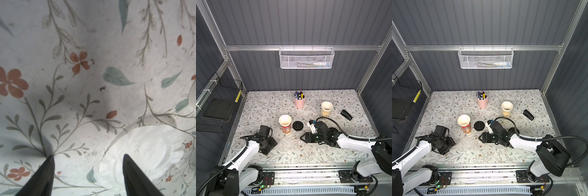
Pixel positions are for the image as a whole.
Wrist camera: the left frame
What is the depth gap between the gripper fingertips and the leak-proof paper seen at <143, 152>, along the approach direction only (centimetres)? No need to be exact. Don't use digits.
four centimetres
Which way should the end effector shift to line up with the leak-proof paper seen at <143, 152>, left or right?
right
